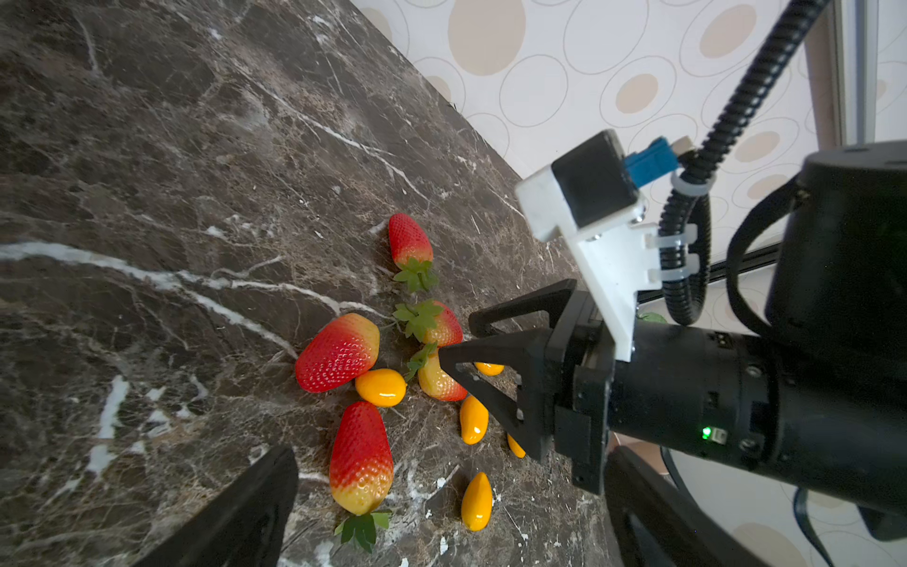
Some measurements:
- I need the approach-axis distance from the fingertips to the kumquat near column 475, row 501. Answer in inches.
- roughly 3.7 inches
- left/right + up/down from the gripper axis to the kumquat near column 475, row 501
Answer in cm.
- 2.3 centimeters right, 17.3 centimeters down
